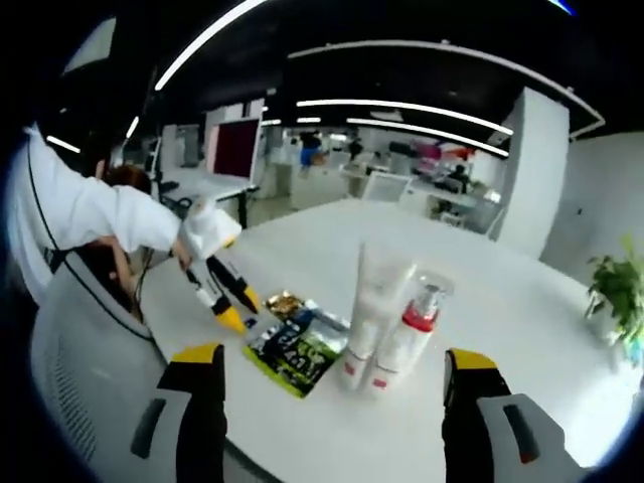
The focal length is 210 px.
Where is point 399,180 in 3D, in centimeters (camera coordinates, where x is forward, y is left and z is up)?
(184.6, -59.9, 66.0)

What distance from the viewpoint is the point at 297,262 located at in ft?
1.713

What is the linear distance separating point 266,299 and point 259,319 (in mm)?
55

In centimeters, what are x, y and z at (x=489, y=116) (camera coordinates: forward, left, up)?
(280.1, -310.5, 273.3)

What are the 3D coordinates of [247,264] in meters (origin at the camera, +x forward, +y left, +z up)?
(0.485, 0.213, -0.030)

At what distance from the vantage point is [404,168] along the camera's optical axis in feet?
12.779

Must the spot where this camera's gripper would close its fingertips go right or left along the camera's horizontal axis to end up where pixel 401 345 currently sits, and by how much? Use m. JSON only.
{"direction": "right", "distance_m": 0.054}

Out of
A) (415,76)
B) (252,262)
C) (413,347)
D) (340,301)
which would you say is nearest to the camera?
(413,347)

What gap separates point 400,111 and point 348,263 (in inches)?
168.52

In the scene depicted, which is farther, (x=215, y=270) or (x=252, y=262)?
(x=252, y=262)

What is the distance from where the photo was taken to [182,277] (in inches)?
15.64

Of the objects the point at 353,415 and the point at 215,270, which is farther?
the point at 215,270

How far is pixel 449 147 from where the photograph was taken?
3621mm

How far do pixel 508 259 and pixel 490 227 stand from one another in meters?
1.212

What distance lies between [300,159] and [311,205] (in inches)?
29.34

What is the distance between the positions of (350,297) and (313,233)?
32.7 centimetres

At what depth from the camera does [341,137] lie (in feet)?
13.367

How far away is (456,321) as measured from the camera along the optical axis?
0.372 metres

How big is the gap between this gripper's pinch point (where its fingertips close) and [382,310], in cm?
9.5

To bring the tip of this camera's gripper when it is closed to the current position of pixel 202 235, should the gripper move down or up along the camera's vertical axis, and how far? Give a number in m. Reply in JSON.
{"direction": "up", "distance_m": 0.076}

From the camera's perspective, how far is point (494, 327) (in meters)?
0.351

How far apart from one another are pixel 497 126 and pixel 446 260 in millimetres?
4662

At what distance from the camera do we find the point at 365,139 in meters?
4.012

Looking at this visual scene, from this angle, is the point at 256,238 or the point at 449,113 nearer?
the point at 256,238

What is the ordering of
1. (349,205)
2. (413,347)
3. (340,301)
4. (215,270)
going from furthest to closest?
(349,205), (340,301), (215,270), (413,347)

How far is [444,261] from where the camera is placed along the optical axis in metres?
0.623

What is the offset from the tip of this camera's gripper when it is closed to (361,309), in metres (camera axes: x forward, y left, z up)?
(0.098, -0.017, -0.007)
